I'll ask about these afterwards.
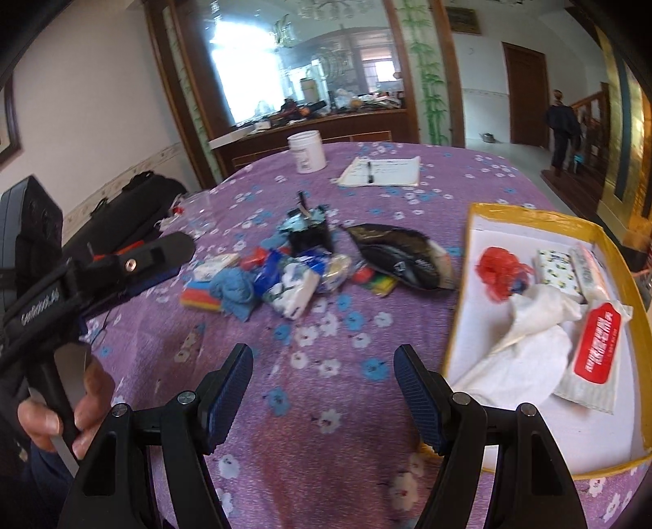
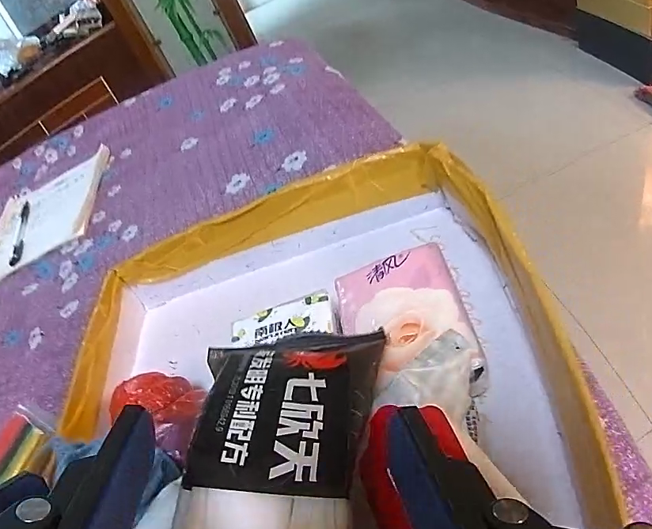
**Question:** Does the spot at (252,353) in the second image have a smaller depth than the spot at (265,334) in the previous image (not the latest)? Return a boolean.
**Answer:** True

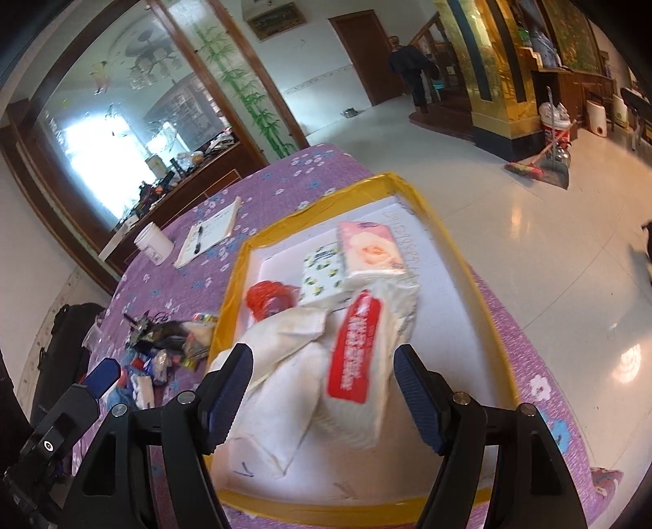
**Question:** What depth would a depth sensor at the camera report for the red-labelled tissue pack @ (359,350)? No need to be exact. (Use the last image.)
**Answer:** Roughly 0.16 m

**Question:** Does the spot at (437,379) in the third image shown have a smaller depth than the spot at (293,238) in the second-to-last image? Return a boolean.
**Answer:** True

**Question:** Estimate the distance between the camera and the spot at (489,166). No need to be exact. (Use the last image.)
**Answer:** Roughly 1.43 m

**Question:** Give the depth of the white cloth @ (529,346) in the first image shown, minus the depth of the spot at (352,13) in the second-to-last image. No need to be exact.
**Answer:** -2.91 m

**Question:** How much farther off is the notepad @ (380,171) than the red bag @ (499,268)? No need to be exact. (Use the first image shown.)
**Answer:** Roughly 0.32 m

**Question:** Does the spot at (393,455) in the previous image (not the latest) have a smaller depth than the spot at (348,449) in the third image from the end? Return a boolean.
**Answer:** True

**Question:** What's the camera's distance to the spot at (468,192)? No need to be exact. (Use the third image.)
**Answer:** Roughly 1.36 m

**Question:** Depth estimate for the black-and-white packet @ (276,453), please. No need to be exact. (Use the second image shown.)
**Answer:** Roughly 0.13 m

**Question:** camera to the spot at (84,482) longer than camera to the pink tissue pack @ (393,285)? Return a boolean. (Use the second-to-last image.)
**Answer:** False

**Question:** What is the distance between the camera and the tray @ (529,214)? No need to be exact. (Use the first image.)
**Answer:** Roughly 0.24 m

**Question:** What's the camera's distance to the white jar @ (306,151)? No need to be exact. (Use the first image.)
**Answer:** Roughly 0.58 m

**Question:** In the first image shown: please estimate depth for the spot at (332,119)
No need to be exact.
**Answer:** Roughly 1.08 m

